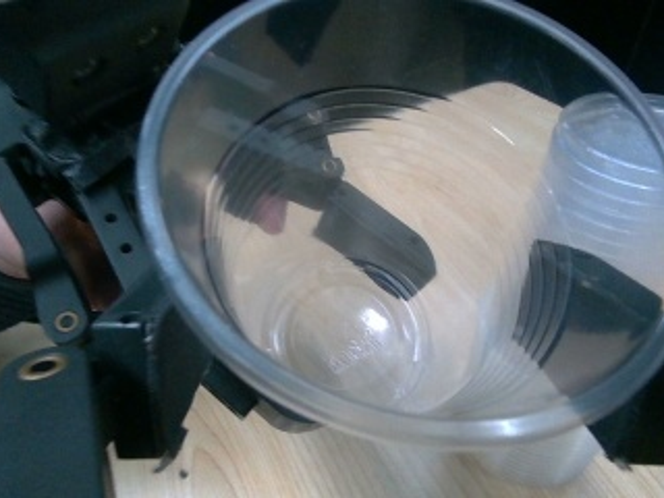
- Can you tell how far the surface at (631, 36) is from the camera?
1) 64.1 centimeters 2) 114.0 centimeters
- 2
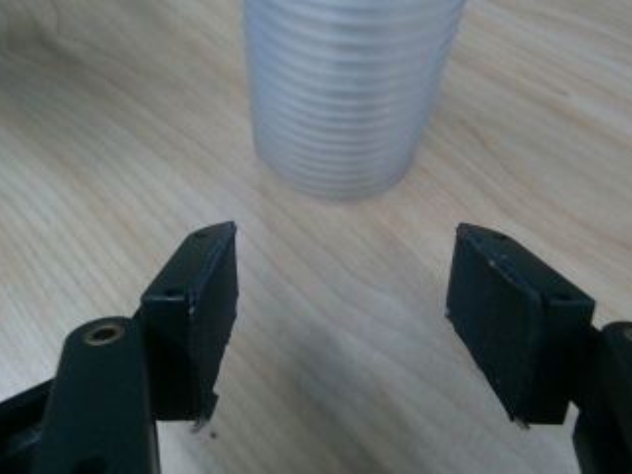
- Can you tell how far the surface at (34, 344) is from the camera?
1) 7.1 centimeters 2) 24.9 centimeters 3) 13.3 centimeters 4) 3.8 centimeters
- 3
